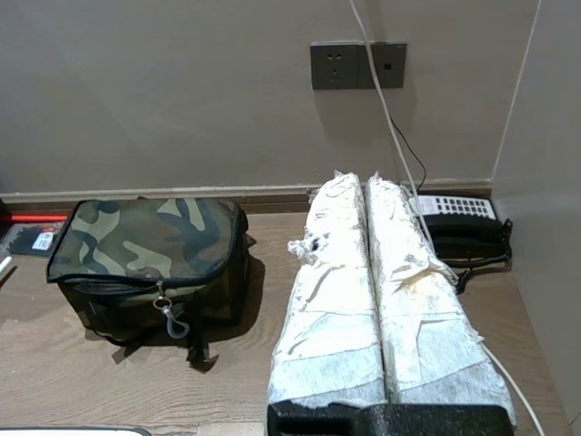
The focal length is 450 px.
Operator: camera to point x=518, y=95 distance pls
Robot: 32.8 in
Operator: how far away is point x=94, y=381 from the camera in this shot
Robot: 32.2 in
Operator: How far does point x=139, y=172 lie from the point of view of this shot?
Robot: 40.8 in
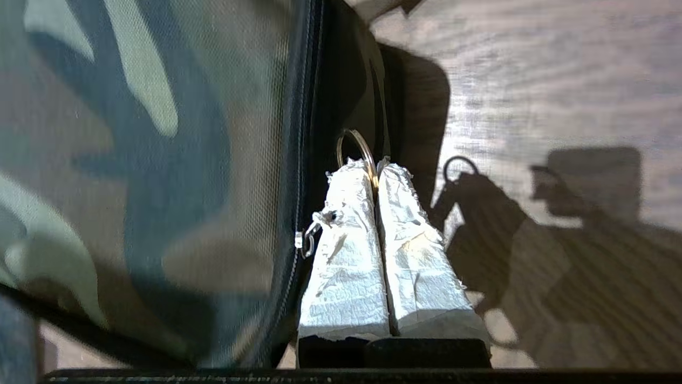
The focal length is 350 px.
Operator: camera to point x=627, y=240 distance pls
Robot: 8.7 in
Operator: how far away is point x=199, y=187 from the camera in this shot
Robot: 5.5 in
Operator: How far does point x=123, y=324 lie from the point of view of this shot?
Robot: 6.8 in
